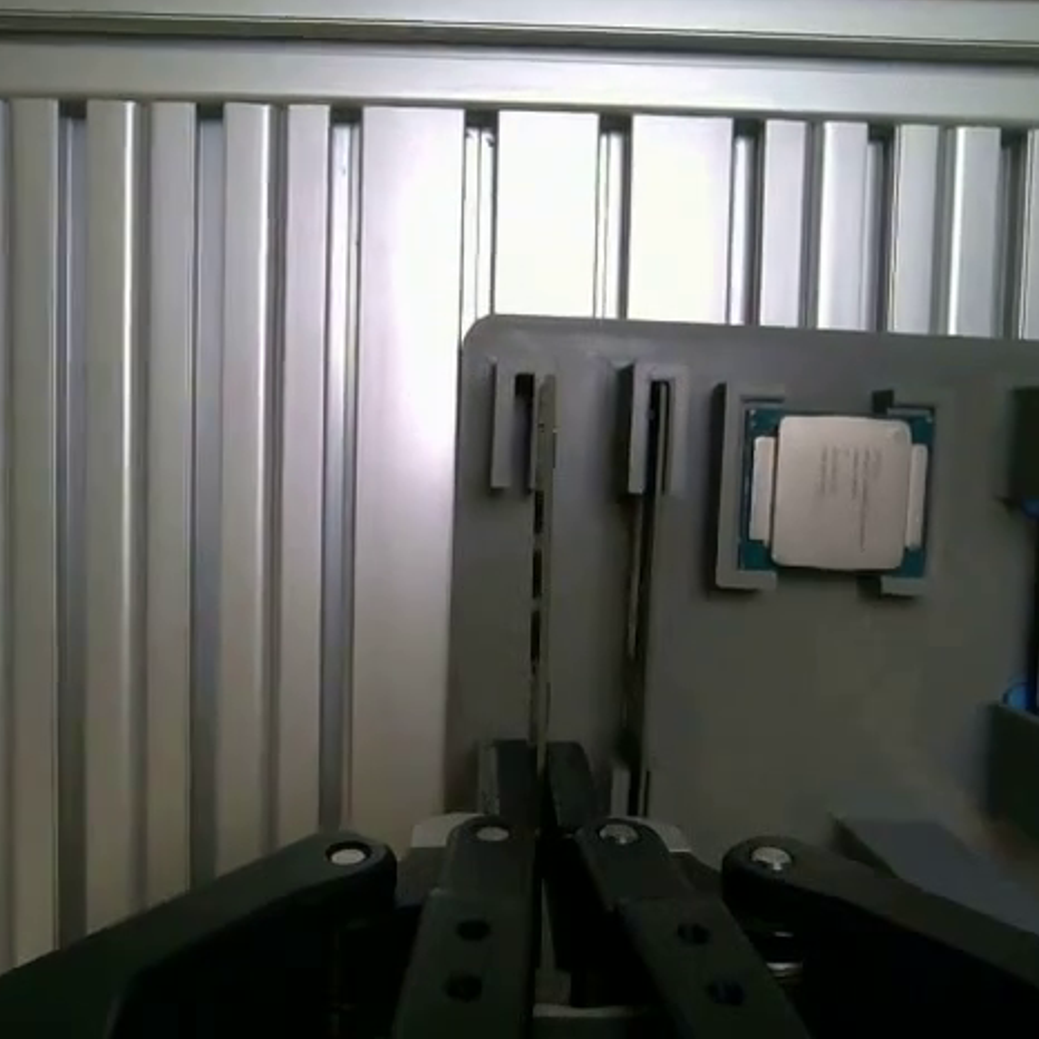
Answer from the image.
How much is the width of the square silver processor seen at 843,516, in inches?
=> Just about 1.5 in.
